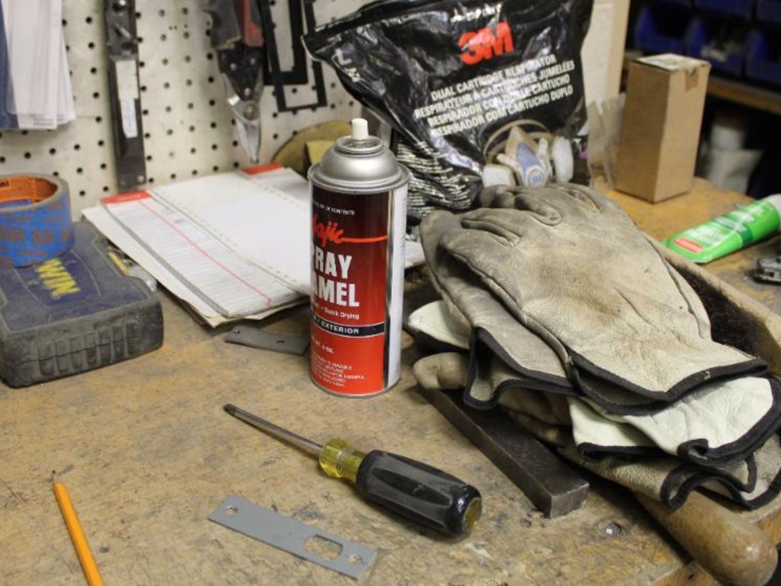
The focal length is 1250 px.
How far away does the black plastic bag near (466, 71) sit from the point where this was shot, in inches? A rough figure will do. 46 in
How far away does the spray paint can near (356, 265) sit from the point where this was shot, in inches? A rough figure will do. 34 in
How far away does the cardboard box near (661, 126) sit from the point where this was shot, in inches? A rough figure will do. 50 in
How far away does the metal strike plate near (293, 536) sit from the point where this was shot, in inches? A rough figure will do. 31 in
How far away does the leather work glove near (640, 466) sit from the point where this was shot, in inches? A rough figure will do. 31 in
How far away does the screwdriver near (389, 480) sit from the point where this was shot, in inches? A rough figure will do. 31 in
